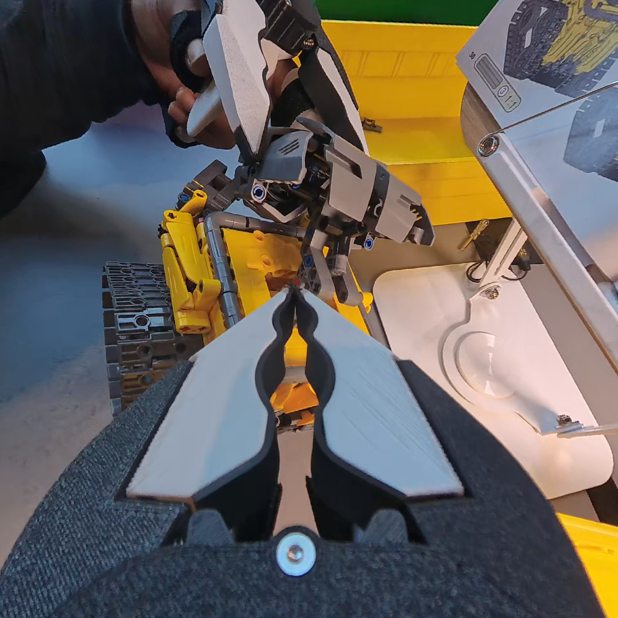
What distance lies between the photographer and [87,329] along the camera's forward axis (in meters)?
0.286

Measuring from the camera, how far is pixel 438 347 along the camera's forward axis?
33.0 cm

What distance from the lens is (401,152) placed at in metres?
0.462

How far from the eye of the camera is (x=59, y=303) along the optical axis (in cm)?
29.3

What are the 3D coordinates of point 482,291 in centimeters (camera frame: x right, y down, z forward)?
(16.6, -1.6, 34.3)

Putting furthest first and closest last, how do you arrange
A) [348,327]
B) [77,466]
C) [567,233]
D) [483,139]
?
[483,139] > [567,233] > [348,327] > [77,466]

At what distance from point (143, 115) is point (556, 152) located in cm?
42.4

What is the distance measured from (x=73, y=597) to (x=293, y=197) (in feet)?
0.526

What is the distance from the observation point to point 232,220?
0.179 meters

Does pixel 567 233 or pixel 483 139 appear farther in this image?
pixel 483 139

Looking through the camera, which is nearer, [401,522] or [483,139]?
[401,522]

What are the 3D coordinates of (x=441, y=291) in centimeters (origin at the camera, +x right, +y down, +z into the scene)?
(13.5, -1.6, 36.2)

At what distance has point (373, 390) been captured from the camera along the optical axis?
0.085m

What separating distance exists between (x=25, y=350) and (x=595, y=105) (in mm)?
400

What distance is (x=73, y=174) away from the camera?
0.363 m

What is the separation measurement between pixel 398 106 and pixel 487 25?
0.871ft

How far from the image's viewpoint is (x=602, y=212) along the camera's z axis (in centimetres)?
17.1

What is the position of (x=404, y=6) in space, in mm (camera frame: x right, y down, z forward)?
(130, -412, 508)

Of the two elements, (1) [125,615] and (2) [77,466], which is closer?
(1) [125,615]

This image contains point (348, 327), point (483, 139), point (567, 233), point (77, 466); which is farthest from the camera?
point (483, 139)

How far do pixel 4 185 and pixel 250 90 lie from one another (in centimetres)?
30.8

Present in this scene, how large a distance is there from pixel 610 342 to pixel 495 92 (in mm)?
164

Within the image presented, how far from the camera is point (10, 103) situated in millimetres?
260
